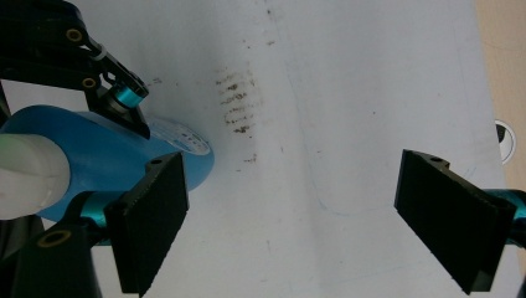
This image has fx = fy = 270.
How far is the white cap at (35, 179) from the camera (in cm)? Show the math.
Real span ≈ 3.4 cm
Endpoints: (35, 135), (35, 212)
Span in pixels = 212 - 135 = 77 px
Depth = focal length · real span / span in pixels = 270 · 3.4 / 77 = 11.9 cm
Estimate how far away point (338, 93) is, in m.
0.284
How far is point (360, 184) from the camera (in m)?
0.290
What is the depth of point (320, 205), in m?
0.292
